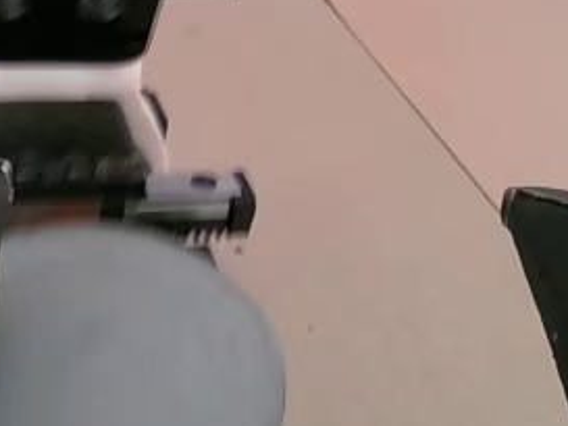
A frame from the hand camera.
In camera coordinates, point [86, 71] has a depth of sixteen centimetres.
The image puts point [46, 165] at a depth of fifteen centimetres.
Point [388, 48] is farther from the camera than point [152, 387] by forty-nine centimetres.
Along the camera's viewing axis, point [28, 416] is ten centimetres out.
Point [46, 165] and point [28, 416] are seven centimetres apart.
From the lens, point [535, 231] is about ten centimetres away.
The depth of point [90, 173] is sixteen centimetres.
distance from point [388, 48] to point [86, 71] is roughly forty-five centimetres
